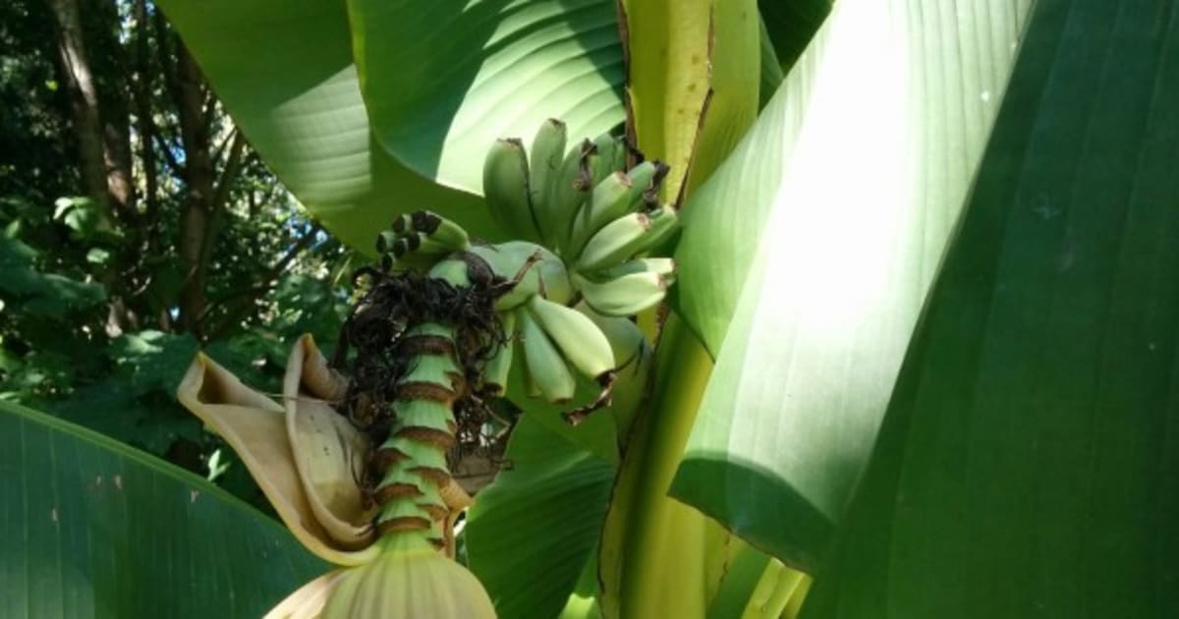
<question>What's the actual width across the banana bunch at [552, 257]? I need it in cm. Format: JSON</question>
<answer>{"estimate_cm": 16.3}</answer>
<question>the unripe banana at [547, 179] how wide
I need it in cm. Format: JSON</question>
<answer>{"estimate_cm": 2.8}</answer>
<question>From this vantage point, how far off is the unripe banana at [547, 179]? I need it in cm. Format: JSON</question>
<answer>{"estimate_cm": 121.0}</answer>
